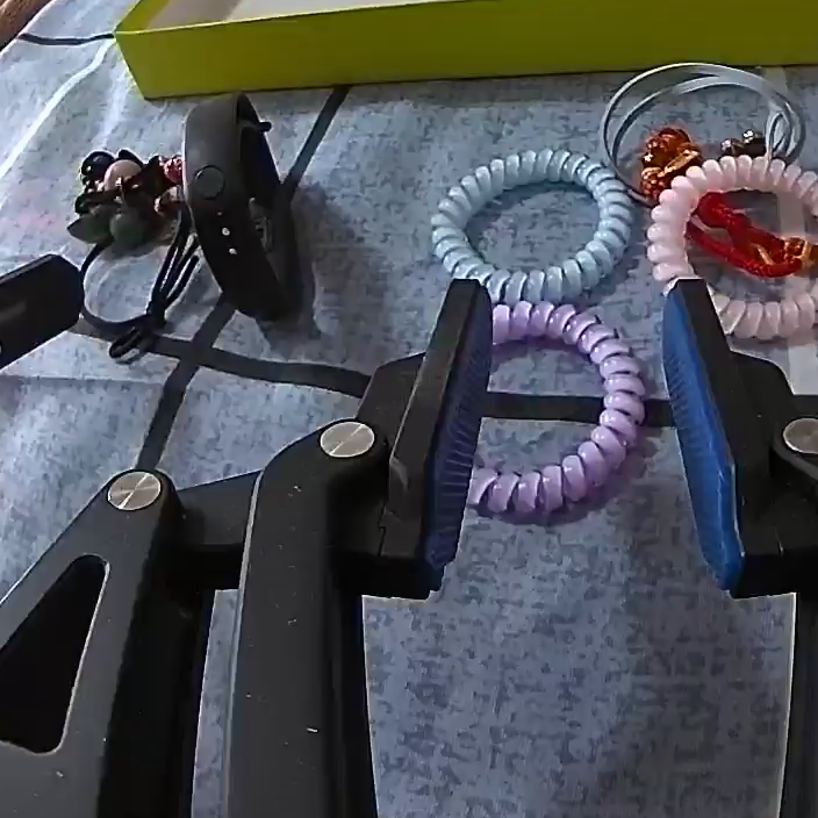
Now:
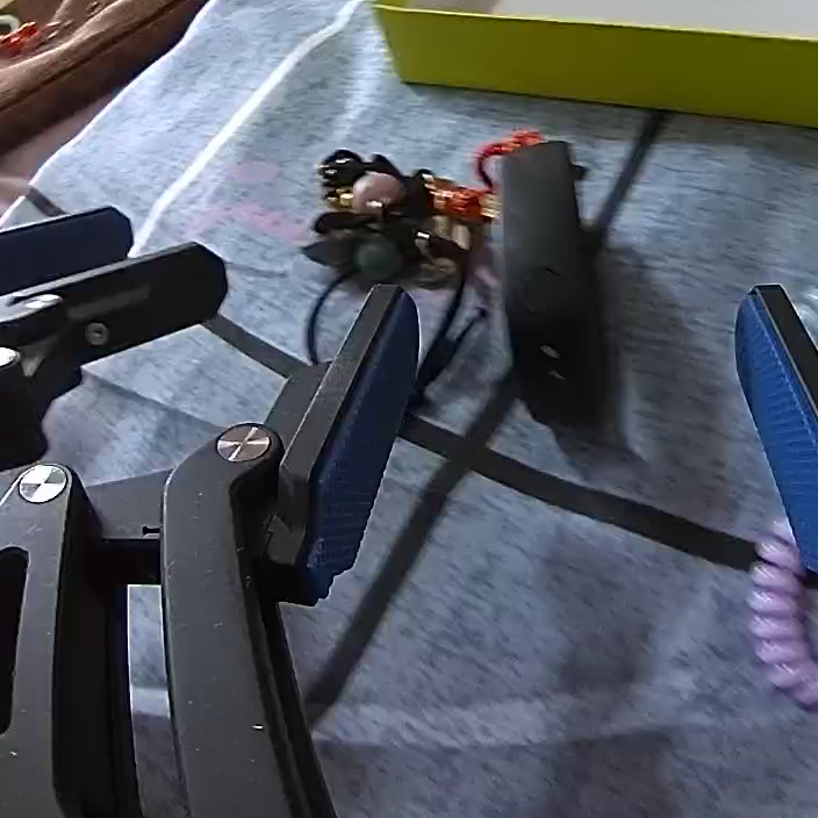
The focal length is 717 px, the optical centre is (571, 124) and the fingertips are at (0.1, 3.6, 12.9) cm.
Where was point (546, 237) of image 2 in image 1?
[214, 157]
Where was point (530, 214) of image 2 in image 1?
[206, 148]
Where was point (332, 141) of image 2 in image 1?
[91, 151]
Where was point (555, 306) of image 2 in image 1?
[208, 195]
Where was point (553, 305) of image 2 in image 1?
[206, 194]
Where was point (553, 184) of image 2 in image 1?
[224, 123]
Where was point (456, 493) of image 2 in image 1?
[191, 385]
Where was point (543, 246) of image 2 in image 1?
[209, 161]
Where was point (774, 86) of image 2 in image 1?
[434, 45]
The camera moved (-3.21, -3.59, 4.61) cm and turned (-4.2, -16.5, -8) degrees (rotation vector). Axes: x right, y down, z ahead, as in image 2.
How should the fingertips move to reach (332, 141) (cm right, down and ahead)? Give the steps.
In image 1: (91, 151)
Lens distortion: large, but it mostly cancels out here
With the camera's turn undone = (91, 151) rotated by (4.2, 16.5, 8) degrees = (350, 53)
Parallax in y = 53 - 141 = -88 px
Pixels from centre = 53 - 124 = -71 px
Depth = (focal length * move down - pixels from centre * move ahead) / parallax = (717 * (-3.59) - (-71) * 4.61) / (-88) = (-2574.03 - (-327.31)) / (-88) = -2246.72 / (-88) = 25.5 cm
Right of the camera: about -8.8 cm
Down from the camera: about 0.6 cm
Offset = (right, down, depth) - fingertips = (-8.8, 0.6, 25.5) - (0.1, 3.6, 12.9) = (-8.9, -3.0, 12.6) cm
Would the fingertips close on that exact spot? no
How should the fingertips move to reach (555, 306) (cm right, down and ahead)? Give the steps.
In image 1: (208, 195)
Lens distortion: large, but it mostly cancels out here
With the camera's turn undone = (208, 195) rotated by (4.2, 16.5, 8) degrees = (438, 105)
Parallax in y = 105 - 306 = -201 px
Pixels from centre = 105 - 124 = -19 px
Depth = (focal length * move down - pixels from centre * move ahead) / parallax = (717 * (-3.59) - (-19) * 4.61) / (-201) = (-2574.03 - (-87.59)) / (-201) = -2486.44 / (-201) = 12.4 cm
Right of the camera = (x - centre x) * depth / focal length = (555 - 571) * 12.4 / 717 = -0.3 cm
Down from the camera = (y - centre y) * depth / focal length = (306 - 124) * 12.4 / 717 = 3.1 cm
Offset = (right, down, depth) - fingertips = (-0.3, 3.1, 12.4) - (0.1, 3.6, 12.9) = (-0.4, -0.5, -0.5) cm
Would the fingertips close on that exact spot? yes
